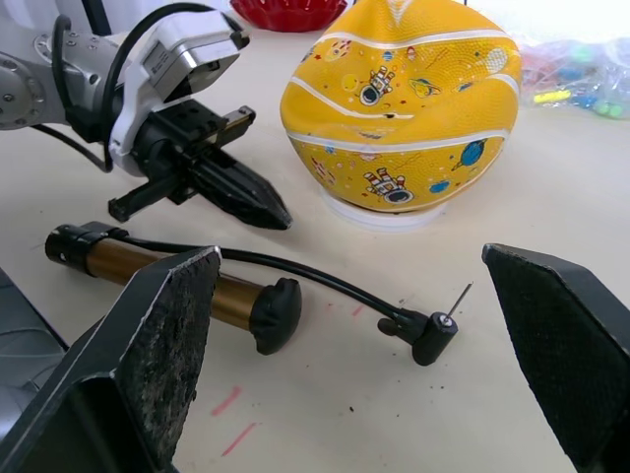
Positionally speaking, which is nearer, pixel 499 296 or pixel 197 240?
pixel 499 296

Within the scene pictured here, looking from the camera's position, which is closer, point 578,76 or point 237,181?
point 237,181

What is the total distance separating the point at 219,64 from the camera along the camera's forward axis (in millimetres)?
218

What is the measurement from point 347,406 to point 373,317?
6.0 centimetres

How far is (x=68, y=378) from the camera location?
0.055 m

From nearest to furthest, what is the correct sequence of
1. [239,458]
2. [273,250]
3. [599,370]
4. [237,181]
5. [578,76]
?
1. [599,370]
2. [239,458]
3. [237,181]
4. [273,250]
5. [578,76]

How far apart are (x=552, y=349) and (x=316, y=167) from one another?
0.728ft

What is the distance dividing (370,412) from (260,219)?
12.7 centimetres

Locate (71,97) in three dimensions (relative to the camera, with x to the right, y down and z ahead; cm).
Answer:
(-15.3, -8.6, 24.0)

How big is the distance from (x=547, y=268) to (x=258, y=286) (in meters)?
0.173

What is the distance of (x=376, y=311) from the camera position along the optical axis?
251mm

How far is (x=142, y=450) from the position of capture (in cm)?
6.1

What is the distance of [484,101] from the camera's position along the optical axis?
0.236 meters

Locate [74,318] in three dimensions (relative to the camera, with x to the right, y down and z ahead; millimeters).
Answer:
(-156, 54, 247)

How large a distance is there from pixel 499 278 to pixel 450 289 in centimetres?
18.0

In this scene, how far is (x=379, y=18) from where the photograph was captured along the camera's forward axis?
0.299m

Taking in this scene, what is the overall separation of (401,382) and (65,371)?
0.626 ft

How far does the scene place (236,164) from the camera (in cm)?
24.9

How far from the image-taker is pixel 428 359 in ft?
0.719

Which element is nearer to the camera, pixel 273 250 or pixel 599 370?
pixel 599 370

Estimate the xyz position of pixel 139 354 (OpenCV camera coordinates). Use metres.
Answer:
(-0.028, 0.019, 0.061)

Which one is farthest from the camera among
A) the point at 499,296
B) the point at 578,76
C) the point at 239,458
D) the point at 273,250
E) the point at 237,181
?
the point at 578,76

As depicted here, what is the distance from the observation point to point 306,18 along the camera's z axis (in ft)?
2.294
